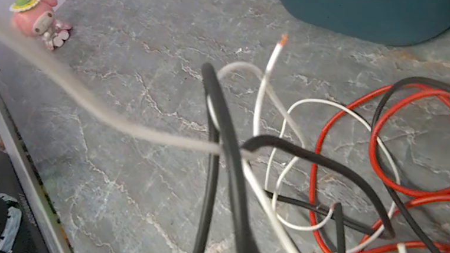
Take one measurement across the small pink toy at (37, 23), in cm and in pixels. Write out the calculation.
Real size ≈ 4.9 cm
Edges: (27, 36), (57, 2)
Size in the image = √((57 - 27)² + (36 - 2)²) = 45 px
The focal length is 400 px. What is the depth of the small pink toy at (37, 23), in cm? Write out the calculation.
Distance from the camera = focal length · real size / size in the image = 400 · 4.9 / 45 = 43.6 cm
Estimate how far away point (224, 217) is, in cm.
25.8
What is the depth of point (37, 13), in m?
0.436
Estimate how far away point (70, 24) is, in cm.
48.7
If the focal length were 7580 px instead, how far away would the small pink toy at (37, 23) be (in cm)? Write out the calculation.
Distance from the camera = focal length · real size / size in the image = 7580 · 4.9 / 45 = 825.4 cm
